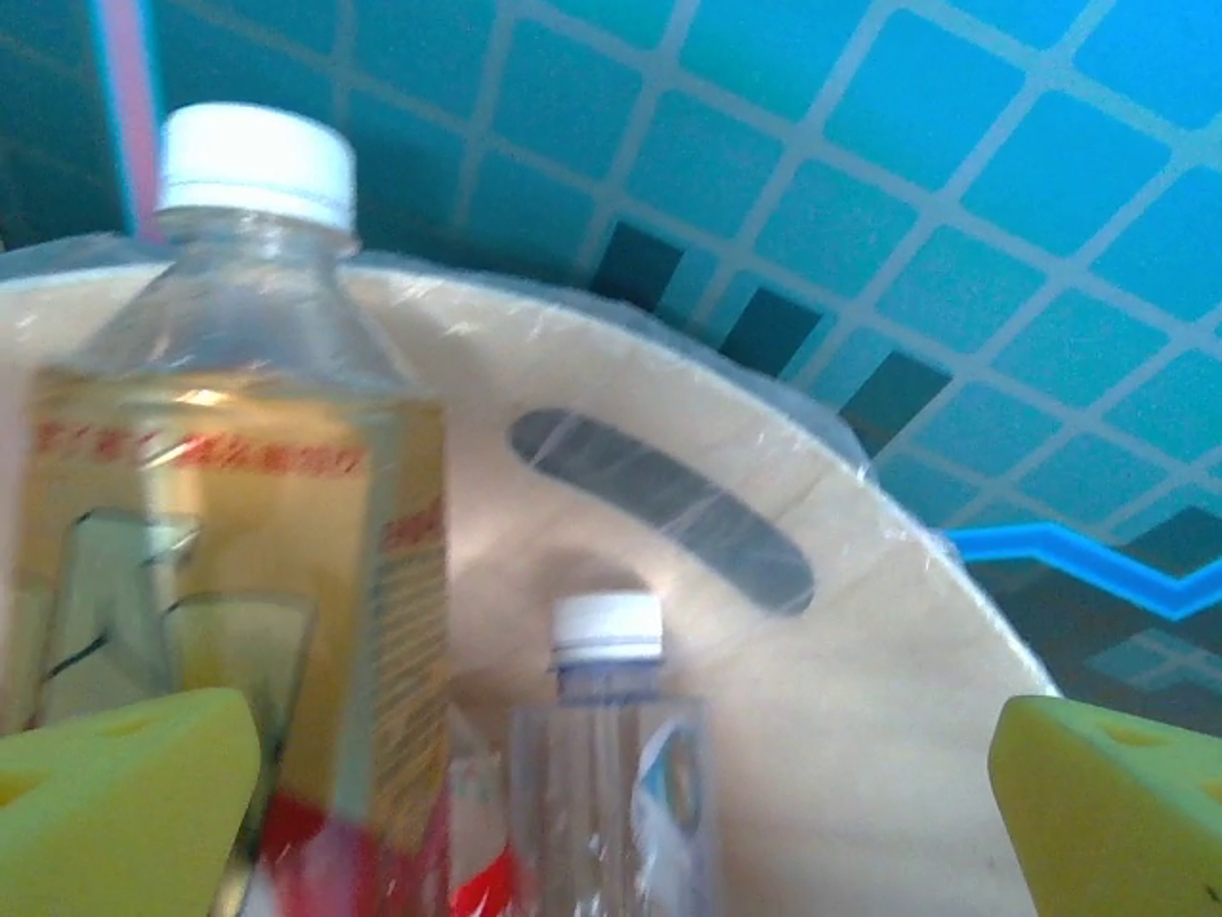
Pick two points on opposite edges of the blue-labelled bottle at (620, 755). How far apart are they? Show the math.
True size ~ 5.4 cm
Edge pixels: (511, 759), (708, 752)
Apparent size = sqrt((708 - 511)**2 + (759 - 752)**2) = 197 px
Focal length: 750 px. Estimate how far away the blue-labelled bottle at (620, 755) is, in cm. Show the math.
Depth = focal length * true size / apparent size = 750 * 5.4 / 197 = 20.6 cm
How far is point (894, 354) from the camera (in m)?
0.213
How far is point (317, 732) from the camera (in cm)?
10.5
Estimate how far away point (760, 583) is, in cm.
18.6
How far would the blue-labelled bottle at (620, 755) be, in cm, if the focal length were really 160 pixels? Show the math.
Depth = focal length * true size / apparent size = 160 * 5.4 / 197 = 4.4 cm
